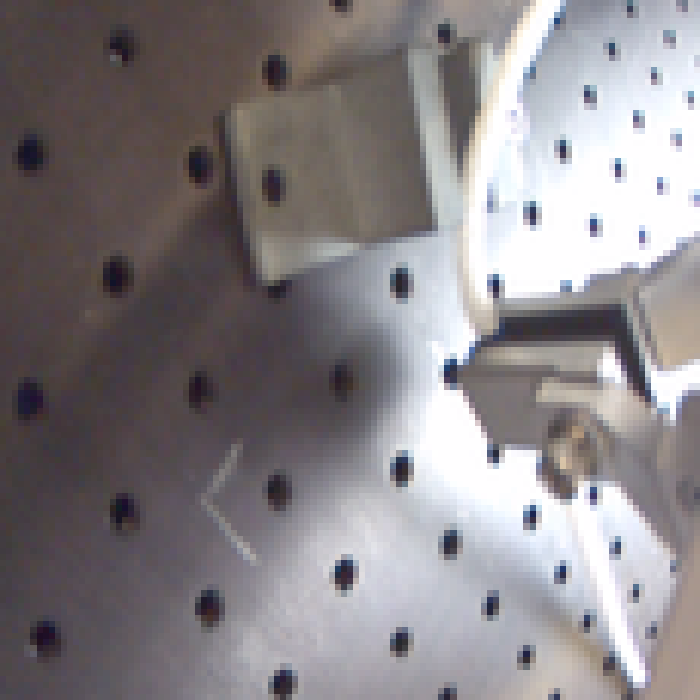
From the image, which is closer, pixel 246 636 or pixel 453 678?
pixel 246 636

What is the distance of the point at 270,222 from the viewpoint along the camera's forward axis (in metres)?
0.133

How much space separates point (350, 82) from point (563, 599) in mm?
144

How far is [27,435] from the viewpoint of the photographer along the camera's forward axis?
0.352ft

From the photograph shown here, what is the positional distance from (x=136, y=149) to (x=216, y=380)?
0.127 ft

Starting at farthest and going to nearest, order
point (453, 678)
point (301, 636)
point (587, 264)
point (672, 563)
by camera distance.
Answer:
point (672, 563), point (587, 264), point (453, 678), point (301, 636)

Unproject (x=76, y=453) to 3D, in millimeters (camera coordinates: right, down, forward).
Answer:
(-52, 15, 113)

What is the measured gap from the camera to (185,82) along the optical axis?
4.90 inches

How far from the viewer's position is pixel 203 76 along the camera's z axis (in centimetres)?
12.7

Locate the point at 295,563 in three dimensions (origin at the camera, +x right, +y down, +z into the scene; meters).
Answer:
(-0.012, 0.036, 0.141)

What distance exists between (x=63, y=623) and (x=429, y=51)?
0.368 ft

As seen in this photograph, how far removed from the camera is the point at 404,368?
0.521 feet

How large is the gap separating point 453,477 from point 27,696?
11.3cm

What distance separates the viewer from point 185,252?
125 mm

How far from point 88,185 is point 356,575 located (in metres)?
0.091

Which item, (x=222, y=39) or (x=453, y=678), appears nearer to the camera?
(x=222, y=39)

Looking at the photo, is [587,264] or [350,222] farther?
[587,264]

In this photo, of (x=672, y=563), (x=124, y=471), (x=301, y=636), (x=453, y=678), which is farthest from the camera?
(x=672, y=563)

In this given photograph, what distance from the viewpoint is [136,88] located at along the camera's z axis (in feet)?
0.389

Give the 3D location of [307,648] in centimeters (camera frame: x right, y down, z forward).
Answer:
(-1.0, 5.2, 14.3)

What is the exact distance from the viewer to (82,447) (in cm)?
11.4

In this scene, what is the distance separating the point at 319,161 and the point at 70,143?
2.13 inches

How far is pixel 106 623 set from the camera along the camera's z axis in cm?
11.6
